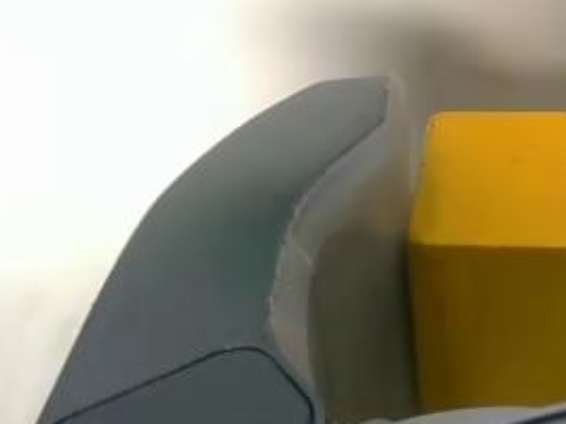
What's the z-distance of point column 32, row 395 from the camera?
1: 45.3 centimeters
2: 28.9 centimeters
2: 28.9 centimeters
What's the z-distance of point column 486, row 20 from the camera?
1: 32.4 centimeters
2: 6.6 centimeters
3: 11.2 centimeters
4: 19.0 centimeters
4: 19.0 centimeters
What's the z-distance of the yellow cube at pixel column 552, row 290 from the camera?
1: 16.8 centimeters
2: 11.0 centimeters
2: 11.0 centimeters
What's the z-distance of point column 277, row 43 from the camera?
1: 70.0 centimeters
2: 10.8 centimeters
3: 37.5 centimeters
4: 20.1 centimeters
4: 20.1 centimeters
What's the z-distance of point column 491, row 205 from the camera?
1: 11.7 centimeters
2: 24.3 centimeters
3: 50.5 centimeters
1: 11.7 centimeters
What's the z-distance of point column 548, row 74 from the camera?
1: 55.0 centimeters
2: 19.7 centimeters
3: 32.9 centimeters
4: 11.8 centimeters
2: 19.7 centimeters
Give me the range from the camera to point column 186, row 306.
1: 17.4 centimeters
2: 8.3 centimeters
2: 8.3 centimeters
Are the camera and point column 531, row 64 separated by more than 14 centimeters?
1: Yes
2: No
1: Yes
